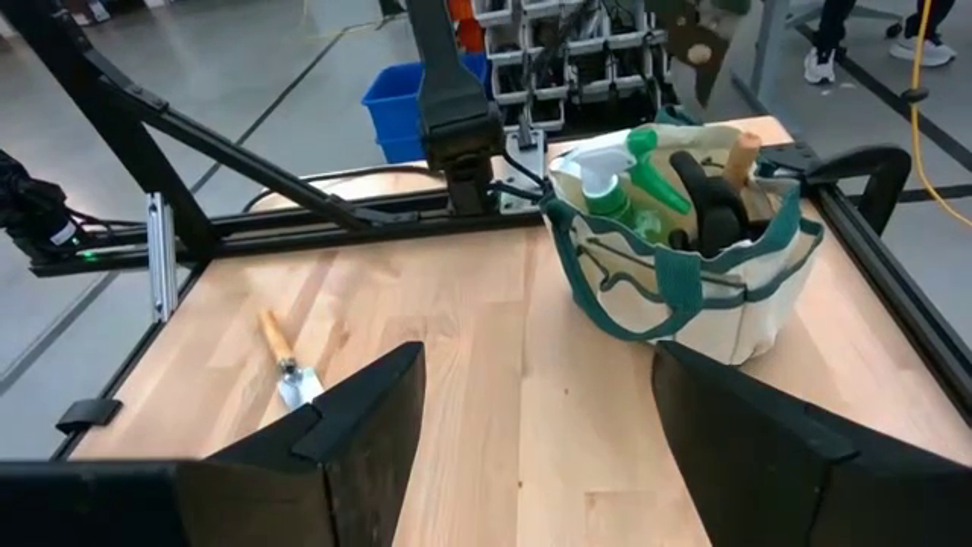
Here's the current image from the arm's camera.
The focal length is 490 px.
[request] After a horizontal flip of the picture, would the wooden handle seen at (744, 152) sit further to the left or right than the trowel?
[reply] Left.
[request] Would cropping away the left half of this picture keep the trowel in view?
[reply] No.
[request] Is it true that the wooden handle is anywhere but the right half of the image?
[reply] No.
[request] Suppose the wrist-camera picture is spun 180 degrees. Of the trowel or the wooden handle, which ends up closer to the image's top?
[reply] The trowel.
